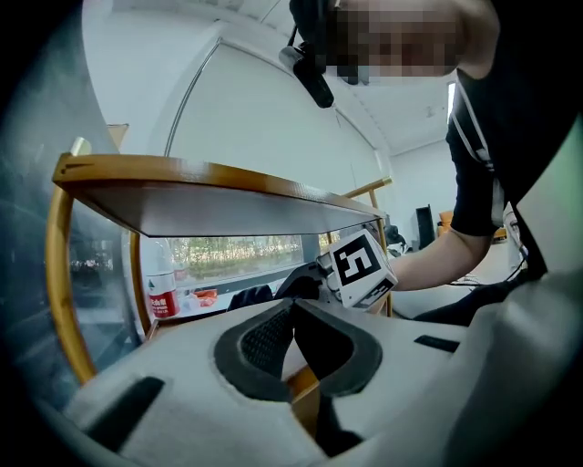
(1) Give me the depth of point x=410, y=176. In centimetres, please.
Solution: Close to 288.6 centimetres.
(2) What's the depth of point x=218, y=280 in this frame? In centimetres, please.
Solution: The camera is 68.2 centimetres from point x=218, y=280.
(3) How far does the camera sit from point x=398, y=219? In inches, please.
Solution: I'd estimate 112.9 inches.
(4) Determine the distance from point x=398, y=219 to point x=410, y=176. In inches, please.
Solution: About 52.2 inches apart.
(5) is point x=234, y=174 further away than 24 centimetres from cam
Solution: No
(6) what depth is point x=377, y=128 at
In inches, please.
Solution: Its depth is about 96.5 inches.
